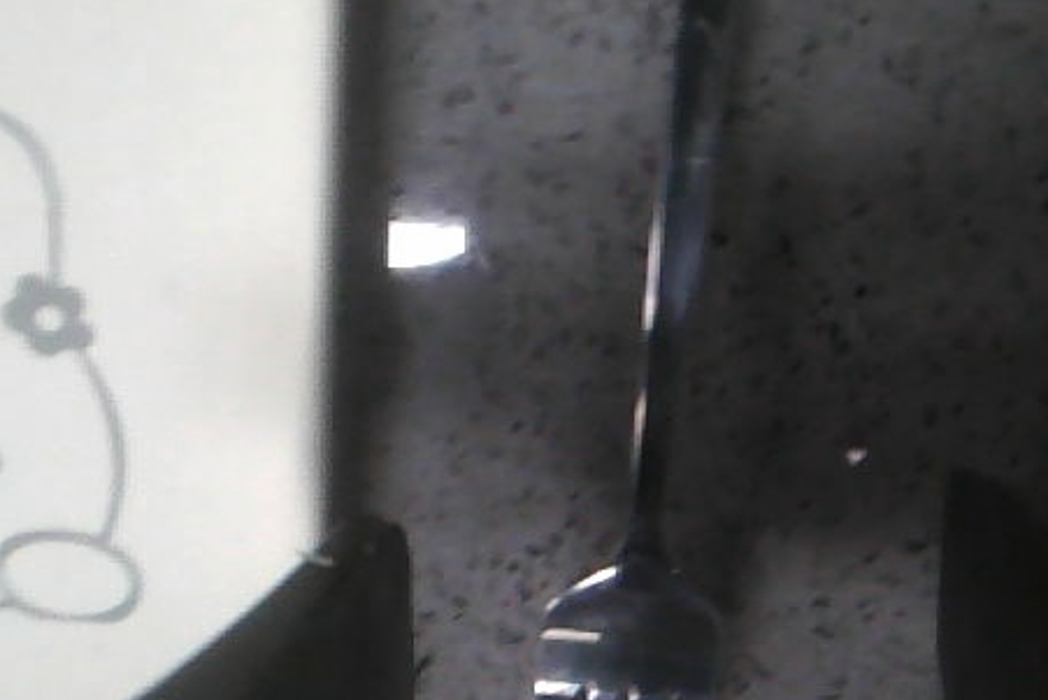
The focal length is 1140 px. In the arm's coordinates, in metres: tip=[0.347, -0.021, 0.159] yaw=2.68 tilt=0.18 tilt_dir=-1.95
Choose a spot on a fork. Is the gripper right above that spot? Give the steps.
Fork: pixel (628, 645)
Where the gripper would land: (690, 459)
Offset right in the picture ≈ -0.009 m
Offset up in the picture ≈ -0.025 m
Picture right, in the arm's axes = (cos(yaw), sin(yaw)) = (cos(2.68), sin(2.68)) = (-0.895, 0.445)
Picture up, in the arm's axes = (-sin(yaw), cos(yaw)) = (-0.445, -0.895)
Move = offset right × picture right + offset up × picture up = -0.009 × (-0.895, 0.445) + (-0.025) × (-0.445, -0.895) = (0.019, 0.018) m
Goal = tip + move = (0.347, -0.021) + (0.019, 0.018) = (0.366, -0.003) m
Distance to move = √(0.019² + 0.018²) = 0.026 m
Lined up (within 0.02 m)? 0.026 ≥ 0.02, so no
